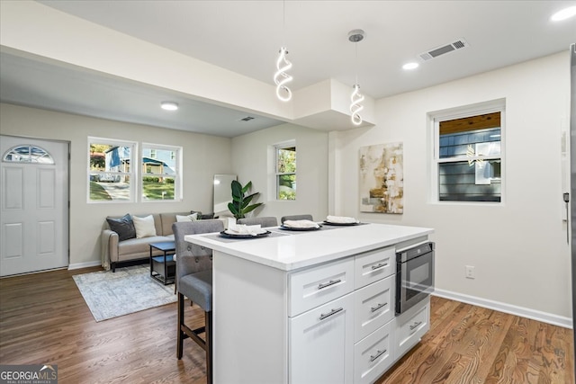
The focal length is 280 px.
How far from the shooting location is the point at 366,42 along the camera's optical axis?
8.29ft

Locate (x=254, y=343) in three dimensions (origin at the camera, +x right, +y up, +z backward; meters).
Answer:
(-0.17, -0.76, -1.43)

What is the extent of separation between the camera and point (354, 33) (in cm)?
237

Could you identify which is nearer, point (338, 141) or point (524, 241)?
point (524, 241)

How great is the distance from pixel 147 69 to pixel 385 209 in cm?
318

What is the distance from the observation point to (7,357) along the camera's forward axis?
7.02 feet

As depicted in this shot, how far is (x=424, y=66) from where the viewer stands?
298 centimetres

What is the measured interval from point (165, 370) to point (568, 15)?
12.8ft

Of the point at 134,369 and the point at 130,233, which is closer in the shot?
the point at 134,369

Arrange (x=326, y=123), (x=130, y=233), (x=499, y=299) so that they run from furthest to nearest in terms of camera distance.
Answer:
(x=130, y=233), (x=326, y=123), (x=499, y=299)

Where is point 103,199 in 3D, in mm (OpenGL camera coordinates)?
(-3320, -129, -5094)

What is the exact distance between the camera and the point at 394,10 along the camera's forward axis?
209 cm

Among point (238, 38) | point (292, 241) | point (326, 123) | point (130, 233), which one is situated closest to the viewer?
point (292, 241)

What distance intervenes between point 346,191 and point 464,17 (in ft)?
8.37

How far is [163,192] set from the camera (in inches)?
228

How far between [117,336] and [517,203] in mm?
4000

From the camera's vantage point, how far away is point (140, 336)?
2465 millimetres

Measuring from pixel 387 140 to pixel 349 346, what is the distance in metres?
2.92

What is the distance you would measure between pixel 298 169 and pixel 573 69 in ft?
13.8

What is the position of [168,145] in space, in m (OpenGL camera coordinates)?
(-2.41, 0.95, -5.74)

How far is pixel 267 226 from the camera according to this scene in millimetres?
2672

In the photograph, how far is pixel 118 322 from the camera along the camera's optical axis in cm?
274

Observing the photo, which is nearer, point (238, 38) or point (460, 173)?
point (238, 38)
